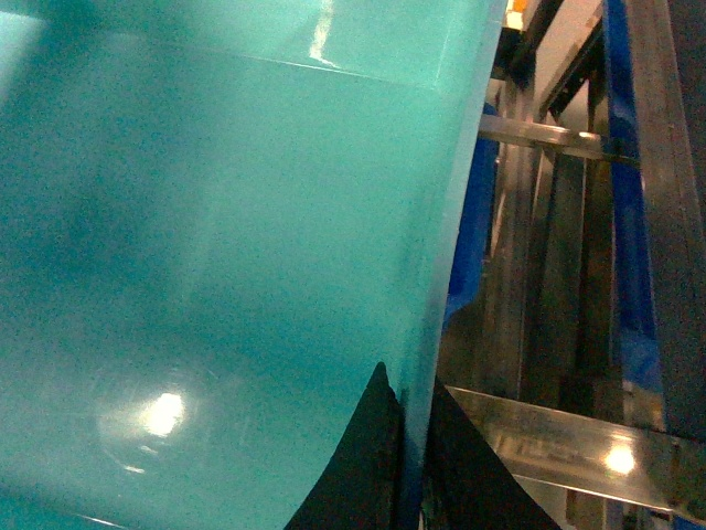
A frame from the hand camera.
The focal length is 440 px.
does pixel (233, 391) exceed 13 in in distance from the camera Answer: No.
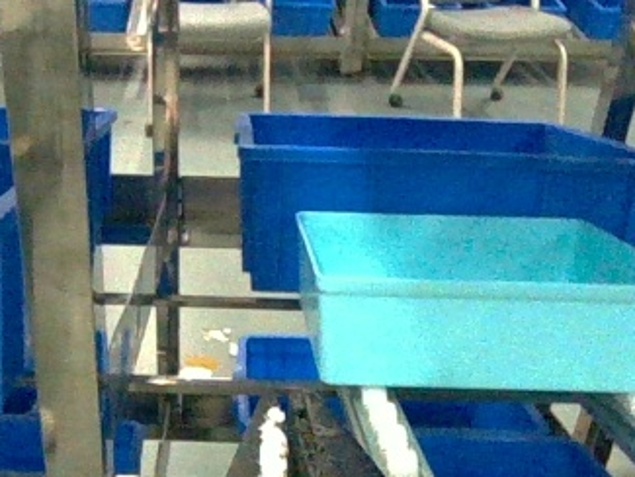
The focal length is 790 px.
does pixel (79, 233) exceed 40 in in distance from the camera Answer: No.
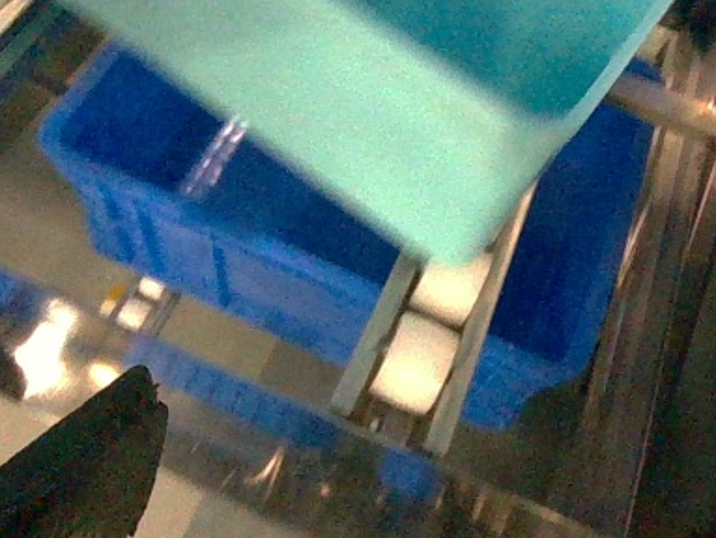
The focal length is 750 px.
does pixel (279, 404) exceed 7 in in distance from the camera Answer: Yes.
